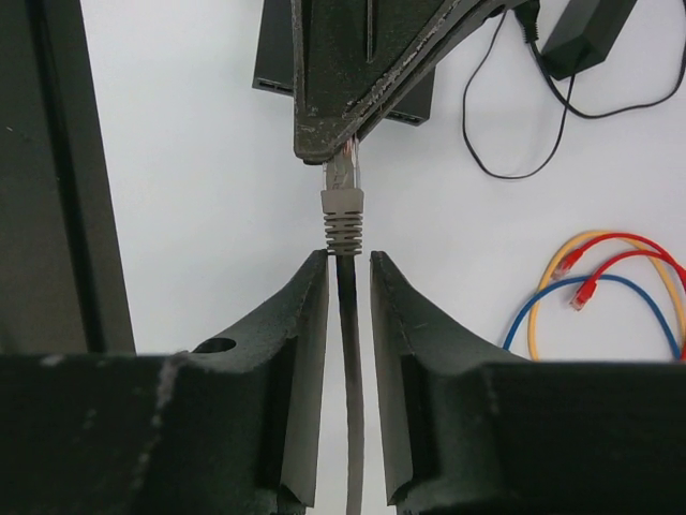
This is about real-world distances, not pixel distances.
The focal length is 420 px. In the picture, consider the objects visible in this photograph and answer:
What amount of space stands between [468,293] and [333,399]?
0.17 m

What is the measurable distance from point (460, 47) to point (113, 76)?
356 millimetres

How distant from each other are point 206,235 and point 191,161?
0.219 ft

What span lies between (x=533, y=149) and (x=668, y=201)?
8.63 inches

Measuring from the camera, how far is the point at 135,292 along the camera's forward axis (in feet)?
1.13

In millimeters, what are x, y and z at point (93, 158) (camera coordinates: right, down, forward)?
(-207, -79, 345)

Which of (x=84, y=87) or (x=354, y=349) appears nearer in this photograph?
(x=354, y=349)

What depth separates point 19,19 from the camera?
0.34m

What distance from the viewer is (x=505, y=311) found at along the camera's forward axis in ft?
1.46

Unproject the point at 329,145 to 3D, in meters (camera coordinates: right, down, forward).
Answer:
(-0.005, -0.039, 0.152)

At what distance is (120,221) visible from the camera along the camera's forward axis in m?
0.35

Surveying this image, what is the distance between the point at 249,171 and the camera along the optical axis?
38.3 cm

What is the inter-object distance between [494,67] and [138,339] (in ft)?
1.53

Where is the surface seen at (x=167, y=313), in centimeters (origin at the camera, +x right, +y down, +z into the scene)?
(-14.7, 5.0, 34.8)

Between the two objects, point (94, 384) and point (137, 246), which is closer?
point (94, 384)

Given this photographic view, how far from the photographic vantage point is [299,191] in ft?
1.30

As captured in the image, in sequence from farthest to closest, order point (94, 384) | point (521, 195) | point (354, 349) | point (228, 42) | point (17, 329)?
point (521, 195) > point (228, 42) > point (17, 329) > point (354, 349) > point (94, 384)

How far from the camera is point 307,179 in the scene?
1.307ft

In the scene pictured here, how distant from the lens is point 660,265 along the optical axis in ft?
1.70

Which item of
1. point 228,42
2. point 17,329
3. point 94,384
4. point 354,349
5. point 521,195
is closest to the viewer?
point 94,384

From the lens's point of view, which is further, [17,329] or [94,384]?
[17,329]

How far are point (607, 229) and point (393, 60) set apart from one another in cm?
46.8

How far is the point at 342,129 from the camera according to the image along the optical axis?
151mm
